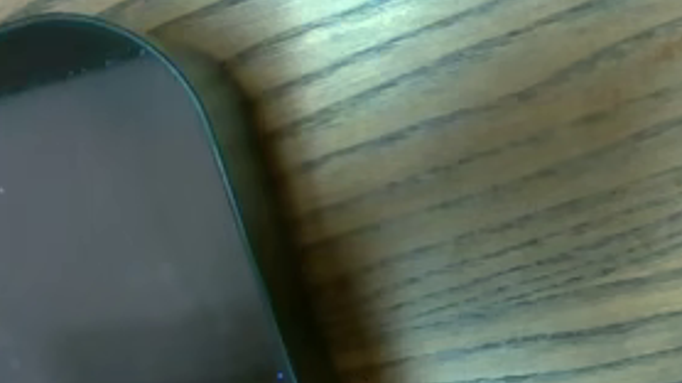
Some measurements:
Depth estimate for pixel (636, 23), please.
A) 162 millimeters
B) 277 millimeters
A

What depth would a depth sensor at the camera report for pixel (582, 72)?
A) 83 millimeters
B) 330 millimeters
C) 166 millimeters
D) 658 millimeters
C

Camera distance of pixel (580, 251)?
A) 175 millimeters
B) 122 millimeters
A

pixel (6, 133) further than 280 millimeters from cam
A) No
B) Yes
A

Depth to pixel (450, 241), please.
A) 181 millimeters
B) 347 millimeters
A

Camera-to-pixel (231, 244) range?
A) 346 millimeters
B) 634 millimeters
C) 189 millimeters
C

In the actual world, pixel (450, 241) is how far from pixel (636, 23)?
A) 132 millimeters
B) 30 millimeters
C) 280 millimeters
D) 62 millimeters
D

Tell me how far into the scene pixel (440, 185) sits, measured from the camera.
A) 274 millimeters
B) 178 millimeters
B

